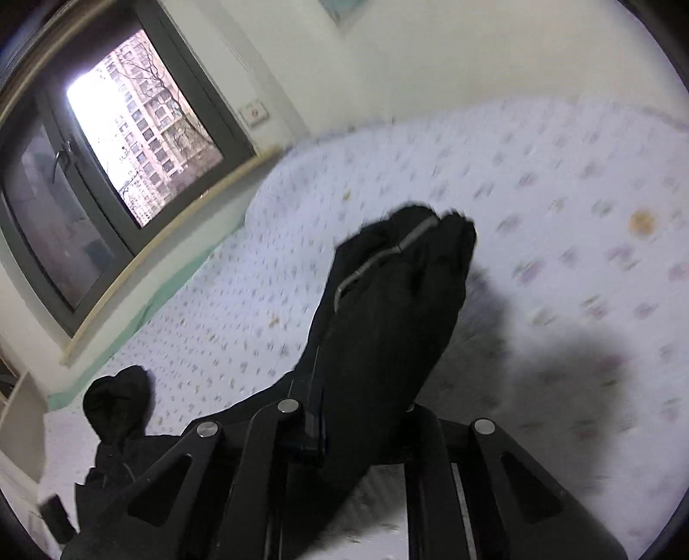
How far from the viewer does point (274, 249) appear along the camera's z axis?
487mm

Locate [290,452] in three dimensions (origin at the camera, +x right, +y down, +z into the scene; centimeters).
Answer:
(-1.6, 5.1, 6.9)

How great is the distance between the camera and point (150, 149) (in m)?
0.651

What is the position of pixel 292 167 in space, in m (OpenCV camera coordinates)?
(-0.113, -0.275, 0.555)

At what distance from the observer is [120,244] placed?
0.696 meters

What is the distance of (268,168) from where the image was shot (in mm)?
752

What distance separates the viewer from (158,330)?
0.644 metres

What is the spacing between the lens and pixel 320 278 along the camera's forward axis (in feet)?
1.173

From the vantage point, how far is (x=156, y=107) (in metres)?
0.594

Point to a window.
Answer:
[129,138]

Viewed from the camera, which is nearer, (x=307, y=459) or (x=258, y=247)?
(x=307, y=459)

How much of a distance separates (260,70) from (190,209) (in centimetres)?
47.2

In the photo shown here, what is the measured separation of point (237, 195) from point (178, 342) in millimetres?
478

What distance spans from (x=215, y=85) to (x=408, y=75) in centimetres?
58.4

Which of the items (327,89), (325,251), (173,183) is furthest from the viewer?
(173,183)

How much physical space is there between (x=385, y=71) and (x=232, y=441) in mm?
615

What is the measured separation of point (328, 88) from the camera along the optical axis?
513 mm

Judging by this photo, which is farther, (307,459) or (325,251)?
(325,251)

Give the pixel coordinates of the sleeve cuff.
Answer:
(414, 259)
